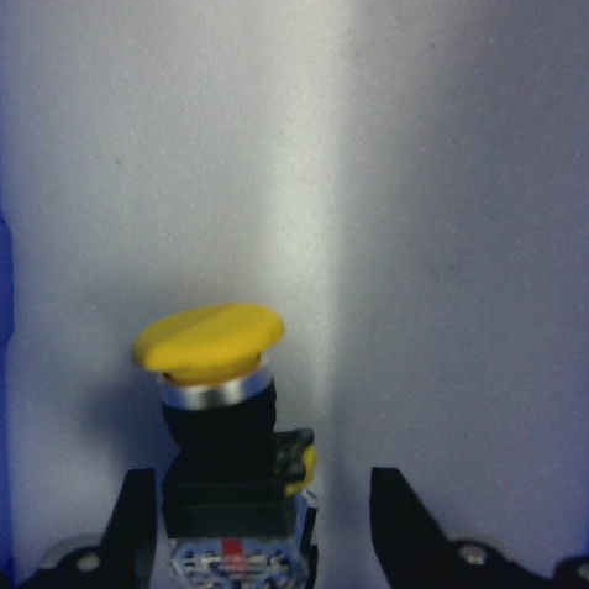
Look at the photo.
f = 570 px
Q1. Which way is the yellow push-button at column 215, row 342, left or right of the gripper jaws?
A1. Hmm, left.

